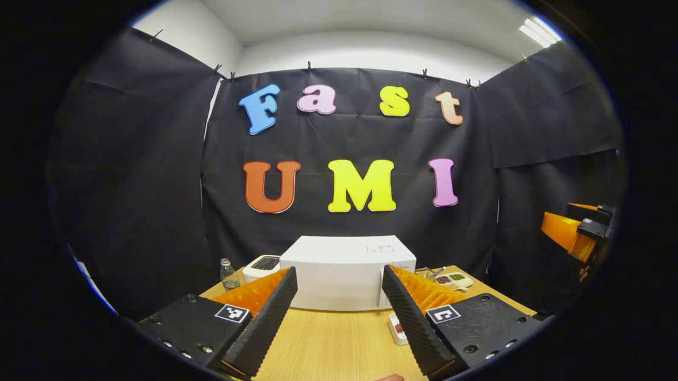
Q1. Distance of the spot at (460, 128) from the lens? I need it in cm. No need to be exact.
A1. That's 92 cm.

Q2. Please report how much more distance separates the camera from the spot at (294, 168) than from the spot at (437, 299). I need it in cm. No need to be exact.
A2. It's 84 cm farther away.

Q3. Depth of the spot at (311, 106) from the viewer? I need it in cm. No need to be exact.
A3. Roughly 94 cm.

